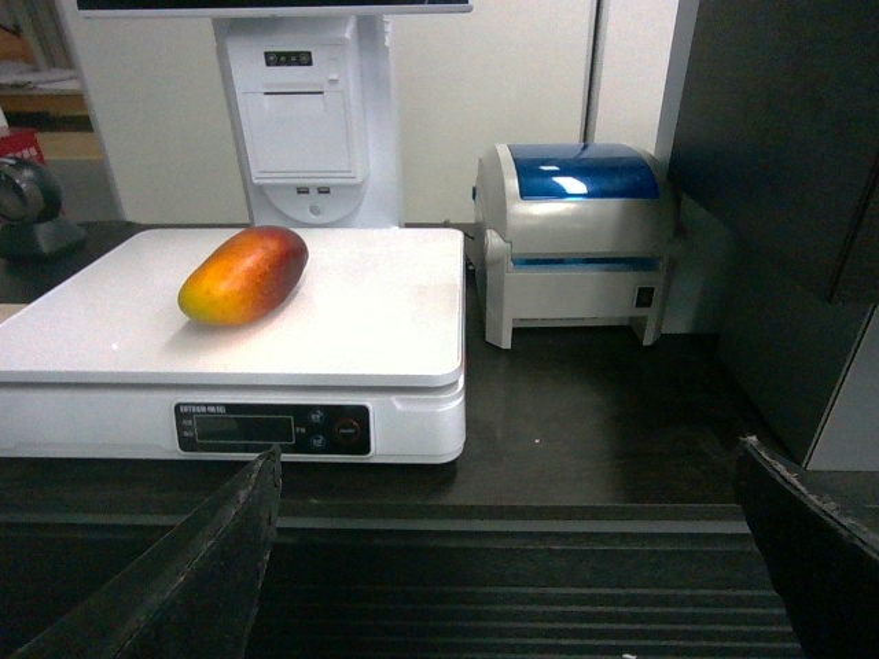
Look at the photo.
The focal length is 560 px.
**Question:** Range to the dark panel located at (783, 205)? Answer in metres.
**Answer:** 0.314

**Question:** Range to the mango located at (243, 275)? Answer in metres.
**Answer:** 0.386

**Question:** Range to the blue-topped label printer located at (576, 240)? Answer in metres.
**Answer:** 0.491

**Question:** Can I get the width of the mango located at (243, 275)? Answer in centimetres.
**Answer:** 5.7

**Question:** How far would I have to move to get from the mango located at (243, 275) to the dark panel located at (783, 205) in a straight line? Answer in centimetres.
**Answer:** 34.2

